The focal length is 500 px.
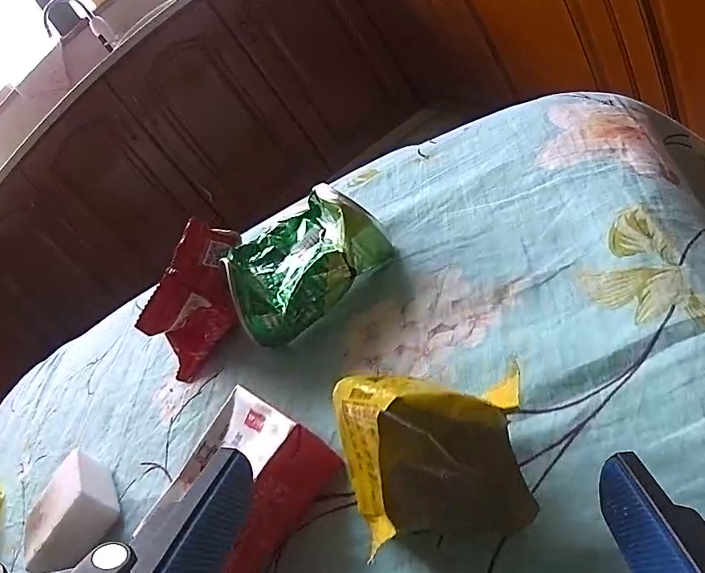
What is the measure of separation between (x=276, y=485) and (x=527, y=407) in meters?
0.091

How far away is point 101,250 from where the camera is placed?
141.4 cm

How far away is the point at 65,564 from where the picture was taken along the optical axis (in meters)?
0.229

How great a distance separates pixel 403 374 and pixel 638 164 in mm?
144

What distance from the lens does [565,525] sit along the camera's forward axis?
4.61 inches

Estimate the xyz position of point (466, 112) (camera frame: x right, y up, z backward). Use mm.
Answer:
(300, 483, -1280)

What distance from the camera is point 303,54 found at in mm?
1329

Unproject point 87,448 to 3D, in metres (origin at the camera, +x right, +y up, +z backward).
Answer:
(-0.209, -0.119, -0.330)

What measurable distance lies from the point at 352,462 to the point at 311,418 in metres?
0.078

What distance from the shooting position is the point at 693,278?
0.141 metres

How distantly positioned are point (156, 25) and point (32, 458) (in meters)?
1.196

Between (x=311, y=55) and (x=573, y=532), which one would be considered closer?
(x=573, y=532)

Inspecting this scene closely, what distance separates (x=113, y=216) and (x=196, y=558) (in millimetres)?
1499

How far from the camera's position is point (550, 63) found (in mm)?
813

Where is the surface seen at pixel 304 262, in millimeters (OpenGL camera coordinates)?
(-24, 12, -249)

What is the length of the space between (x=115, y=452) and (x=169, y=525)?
0.253m

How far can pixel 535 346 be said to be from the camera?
165 mm

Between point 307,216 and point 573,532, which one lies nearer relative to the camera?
point 573,532

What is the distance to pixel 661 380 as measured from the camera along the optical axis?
126mm

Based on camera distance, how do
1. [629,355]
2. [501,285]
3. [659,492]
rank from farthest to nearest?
1. [501,285]
2. [629,355]
3. [659,492]

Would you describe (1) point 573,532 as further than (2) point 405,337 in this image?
No

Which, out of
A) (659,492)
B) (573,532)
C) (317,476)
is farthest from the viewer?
(317,476)

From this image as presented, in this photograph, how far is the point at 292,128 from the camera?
142.7cm
